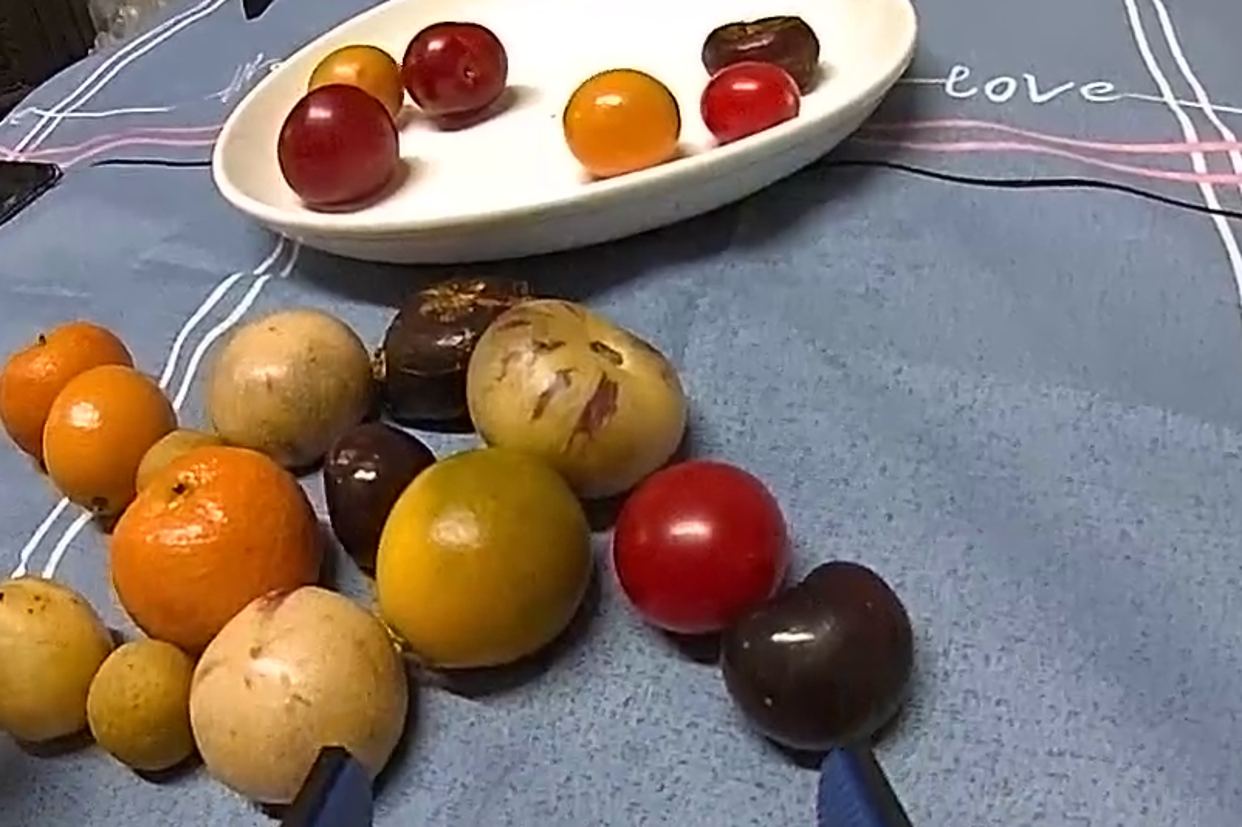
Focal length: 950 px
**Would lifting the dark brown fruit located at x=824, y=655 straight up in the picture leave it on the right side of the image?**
yes

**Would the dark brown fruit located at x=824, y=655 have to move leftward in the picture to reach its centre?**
yes

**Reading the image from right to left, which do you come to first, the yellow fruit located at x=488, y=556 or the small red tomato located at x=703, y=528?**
the small red tomato

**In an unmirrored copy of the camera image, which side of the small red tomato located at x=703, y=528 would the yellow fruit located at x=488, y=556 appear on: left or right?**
left

